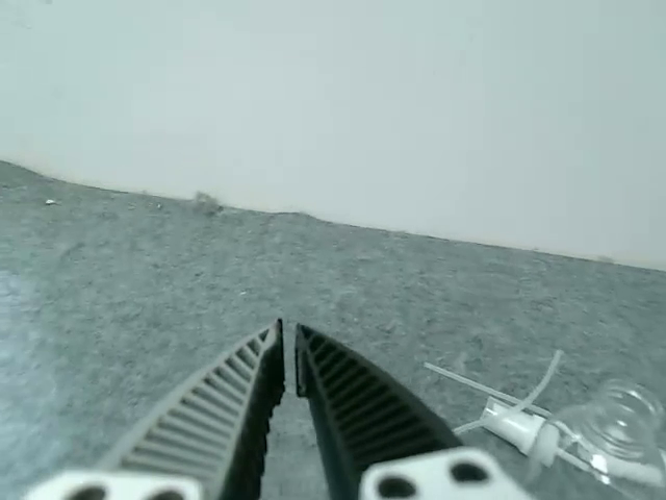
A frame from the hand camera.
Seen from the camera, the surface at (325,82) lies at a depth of 461 millimeters.
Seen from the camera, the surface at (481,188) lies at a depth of 507 millimeters.
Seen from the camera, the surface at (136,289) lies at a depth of 410 millimeters.
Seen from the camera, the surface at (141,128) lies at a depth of 518 millimeters.
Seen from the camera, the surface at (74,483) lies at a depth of 70 millimeters.
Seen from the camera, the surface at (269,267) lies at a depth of 446 millimeters.
